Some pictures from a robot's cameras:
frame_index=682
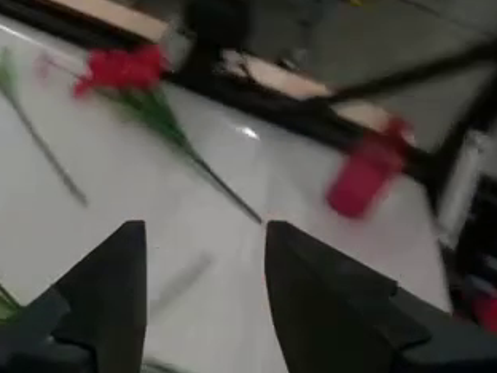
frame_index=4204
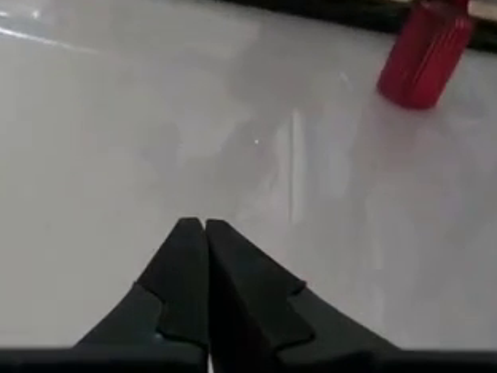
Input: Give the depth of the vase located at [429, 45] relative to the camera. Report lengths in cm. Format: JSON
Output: {"result_cm": 50.4}
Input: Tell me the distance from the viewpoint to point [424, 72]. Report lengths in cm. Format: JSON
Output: {"result_cm": 51.9}
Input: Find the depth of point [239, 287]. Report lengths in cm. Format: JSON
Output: {"result_cm": 7.7}
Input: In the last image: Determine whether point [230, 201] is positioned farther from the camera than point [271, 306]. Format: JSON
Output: {"result": true}
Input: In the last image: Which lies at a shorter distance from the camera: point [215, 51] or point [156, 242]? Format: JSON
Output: {"result": "point [156, 242]"}
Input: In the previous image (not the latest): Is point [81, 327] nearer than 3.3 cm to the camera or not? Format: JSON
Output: {"result": false}
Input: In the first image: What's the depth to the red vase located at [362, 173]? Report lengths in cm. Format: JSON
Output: {"result_cm": 62.7}
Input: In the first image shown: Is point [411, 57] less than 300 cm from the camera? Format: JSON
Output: {"result": false}
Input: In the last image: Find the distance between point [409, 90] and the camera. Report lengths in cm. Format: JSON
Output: {"result_cm": 53.0}
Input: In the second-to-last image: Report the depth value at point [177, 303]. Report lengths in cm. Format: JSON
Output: {"result_cm": 46.5}
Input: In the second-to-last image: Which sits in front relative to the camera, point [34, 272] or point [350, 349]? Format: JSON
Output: {"result": "point [350, 349]"}
